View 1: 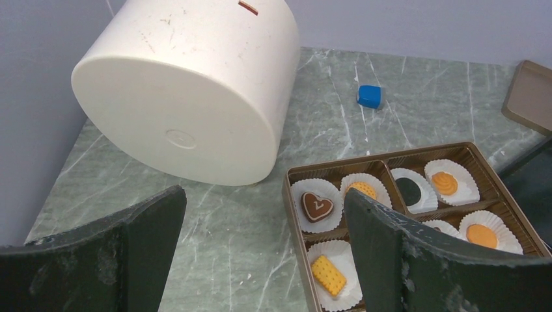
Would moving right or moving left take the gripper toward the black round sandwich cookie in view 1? right
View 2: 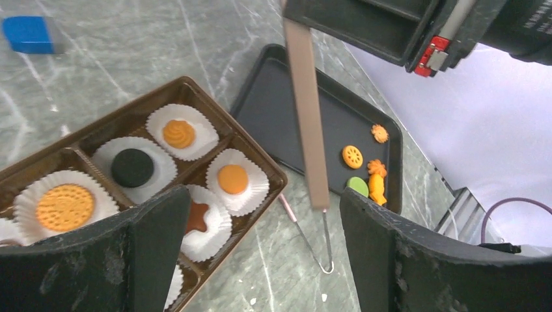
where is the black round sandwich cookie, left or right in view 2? left
